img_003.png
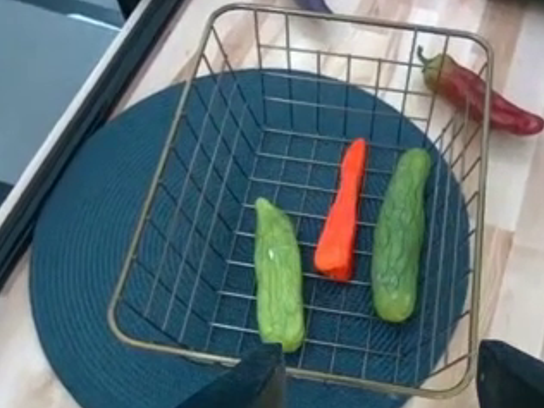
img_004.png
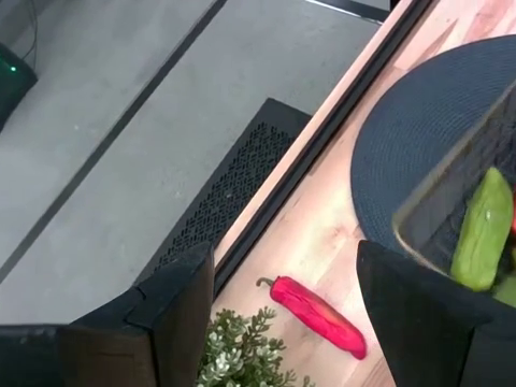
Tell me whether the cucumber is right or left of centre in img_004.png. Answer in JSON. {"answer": "right"}
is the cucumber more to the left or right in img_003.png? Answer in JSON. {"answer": "right"}
